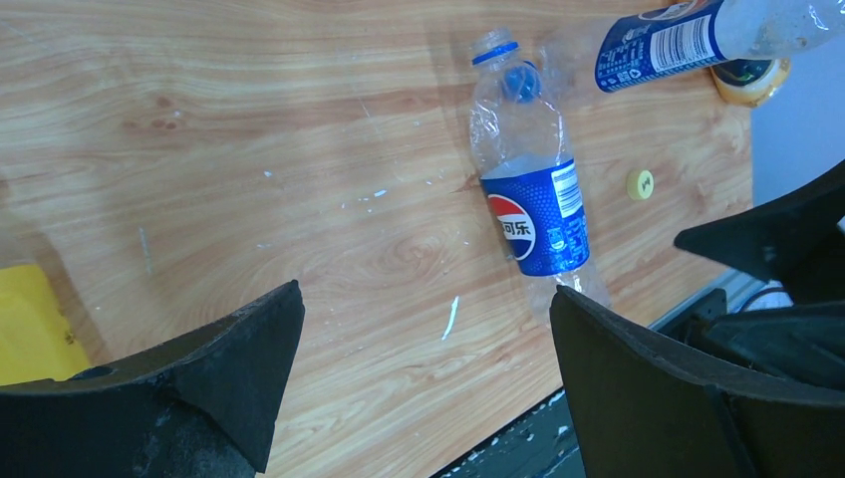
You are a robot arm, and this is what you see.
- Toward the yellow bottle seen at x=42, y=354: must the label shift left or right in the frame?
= left
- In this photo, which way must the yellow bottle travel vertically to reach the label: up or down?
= up
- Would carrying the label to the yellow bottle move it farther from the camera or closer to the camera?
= closer
